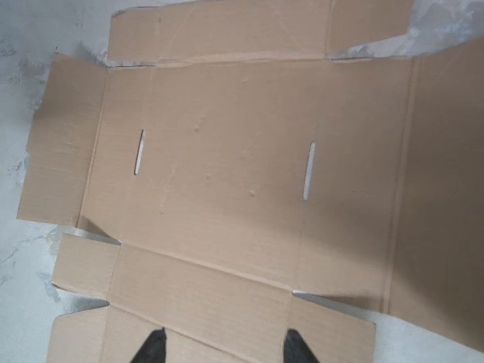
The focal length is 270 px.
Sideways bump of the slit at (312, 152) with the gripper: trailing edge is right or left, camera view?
left
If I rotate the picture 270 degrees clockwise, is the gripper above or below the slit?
below
